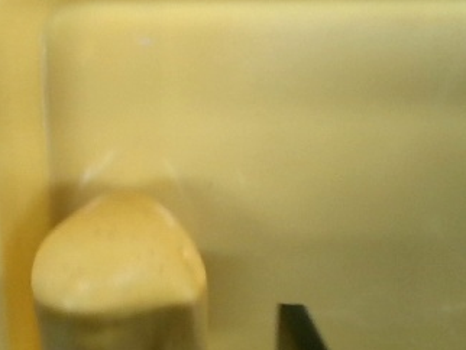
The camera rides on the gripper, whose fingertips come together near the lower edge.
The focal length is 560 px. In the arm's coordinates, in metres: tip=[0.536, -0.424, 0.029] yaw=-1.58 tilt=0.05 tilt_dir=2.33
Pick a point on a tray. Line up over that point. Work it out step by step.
Tray: pixel (348, 143)
Spot straight below the gripper: (128, 345)
Error right in the picture ~ 0.072 m
Error up in the picture ~ 0.055 m
Picture right, in the arm's axes = (cos(yaw), sin(yaw)) = (cos(-1.58), sin(-1.58)) = (-0.009, -1.000)
Picture up, in the arm's axes = (-sin(yaw), cos(yaw)) = (1.000, -0.009)
Move = error right * picture right + error up * picture up = 0.072 * (-0.009, -1.000) + 0.055 * (1.000, -0.009) = (0.054, -0.072) m
New position = tip + move = (0.536, -0.424) + (0.054, -0.072) = (0.590, -0.496) m
Length of the move = sqrt(0.054**2 + (-0.072)**2) = 0.090 m
Lined up already (within 0.02 m)? 0.090 >= 0.02, so no
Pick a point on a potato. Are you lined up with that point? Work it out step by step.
Potato: pixel (119, 317)
Spot straight below the gripper: (128, 345)
Error right in the picture ~ -0.001 m
Error up in the picture ~ 0.013 m
Picture right, in the arm's axes = (cos(yaw), sin(yaw)) = (cos(-1.58), sin(-1.58)) = (-0.009, -1.000)
Picture up, in the arm's axes = (-sin(yaw), cos(yaw)) = (1.000, -0.009)
Move = error right * picture right + error up * picture up = -0.001 * (-0.009, -1.000) + 0.013 * (1.000, -0.009) = (0.013, 0.001) m
New position = tip + move = (0.536, -0.424) + (0.013, 0.001) = (0.549, -0.423) m
Length of the move = sqrt(0.013**2 + 0.001**2) = 0.013 m
Lined up (within 0.02 m)? 0.013 < 0.02, so yes
